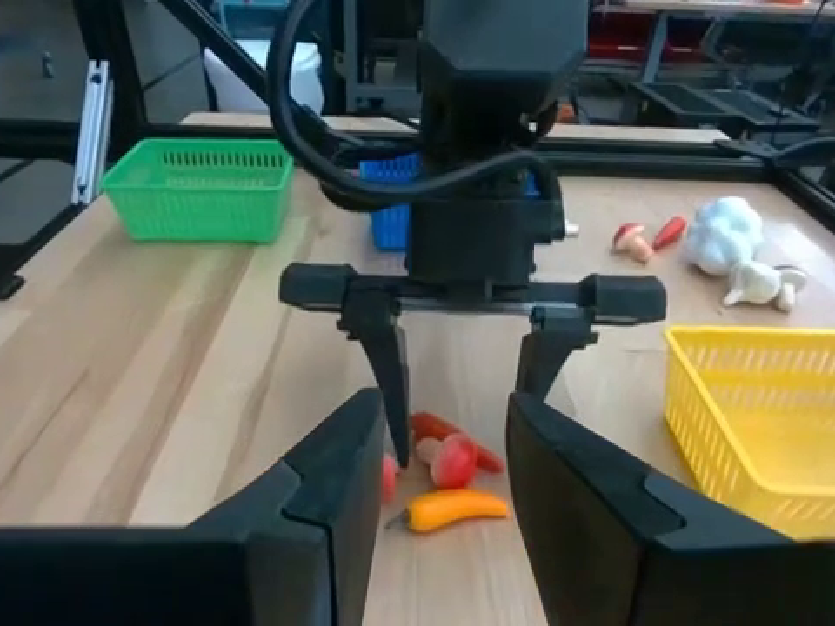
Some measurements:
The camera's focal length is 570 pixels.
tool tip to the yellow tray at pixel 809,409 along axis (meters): 0.194
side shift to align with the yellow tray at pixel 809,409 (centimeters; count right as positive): 23.2
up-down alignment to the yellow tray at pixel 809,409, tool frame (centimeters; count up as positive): -11.1
